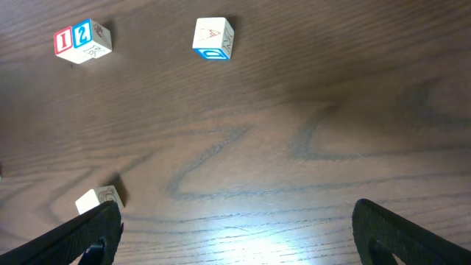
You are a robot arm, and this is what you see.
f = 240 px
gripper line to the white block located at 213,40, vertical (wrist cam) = Up 0.056 metres.
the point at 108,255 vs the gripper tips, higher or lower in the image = Lower.
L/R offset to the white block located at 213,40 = Left 0.019 metres.
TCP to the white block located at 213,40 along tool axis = 0.167 metres.
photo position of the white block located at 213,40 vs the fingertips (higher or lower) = Higher.
